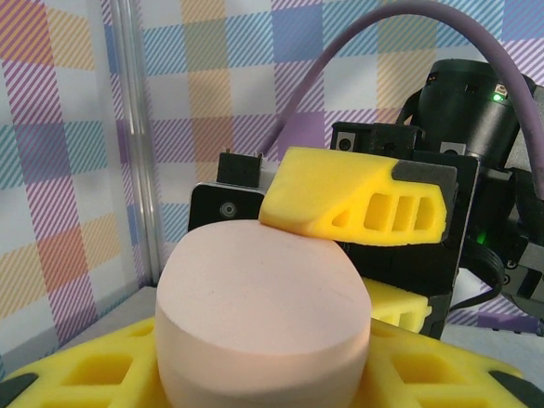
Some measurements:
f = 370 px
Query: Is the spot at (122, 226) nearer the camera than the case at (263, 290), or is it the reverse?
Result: The case at (263, 290).
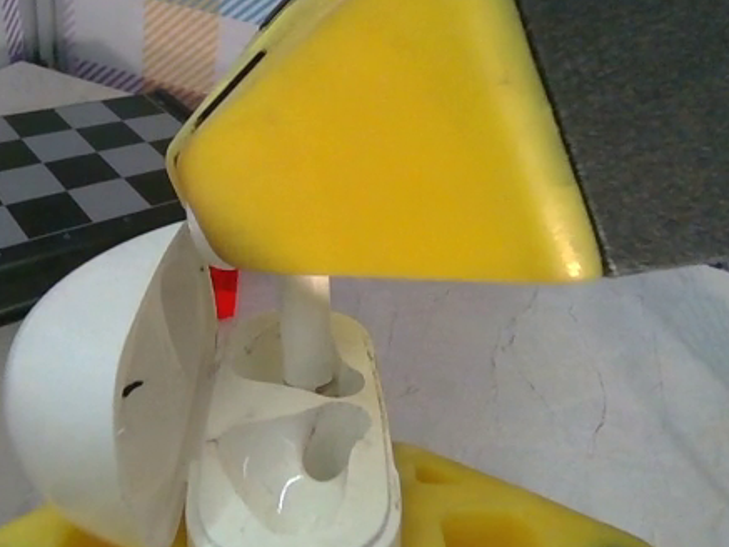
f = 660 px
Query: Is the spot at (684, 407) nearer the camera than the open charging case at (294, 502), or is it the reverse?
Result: The open charging case at (294, 502).
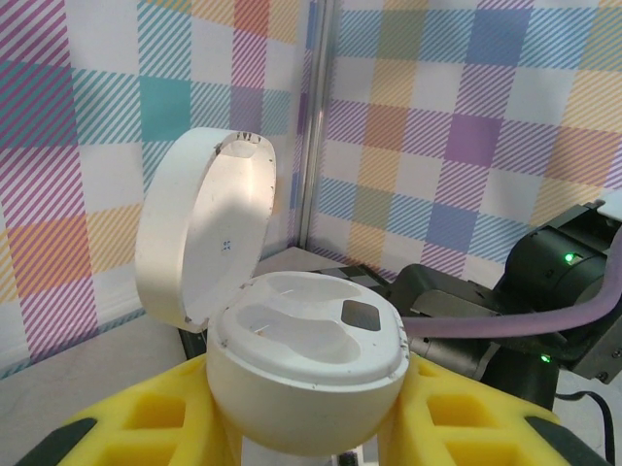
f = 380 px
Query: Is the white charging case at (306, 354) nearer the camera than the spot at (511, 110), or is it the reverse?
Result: The white charging case at (306, 354).
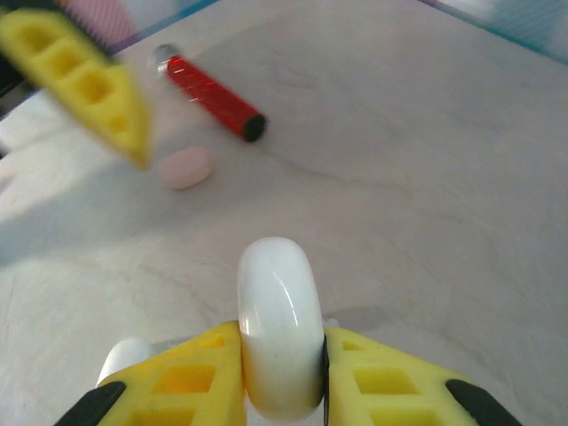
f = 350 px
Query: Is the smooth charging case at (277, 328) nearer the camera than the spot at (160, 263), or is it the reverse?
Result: The smooth charging case at (277, 328).
